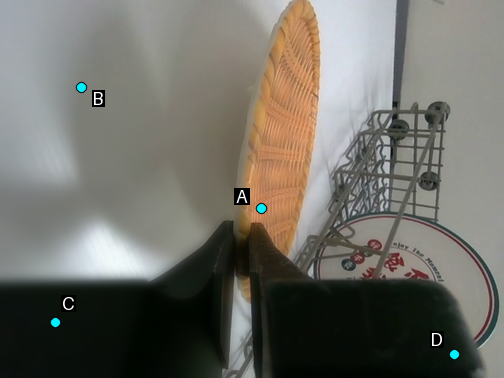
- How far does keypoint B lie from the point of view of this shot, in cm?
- 13 centimetres
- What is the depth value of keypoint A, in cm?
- 19 centimetres
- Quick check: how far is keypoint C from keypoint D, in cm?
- 4 centimetres
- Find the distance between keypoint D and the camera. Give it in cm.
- 3 centimetres
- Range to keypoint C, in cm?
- 3 centimetres
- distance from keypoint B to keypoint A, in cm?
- 11 centimetres
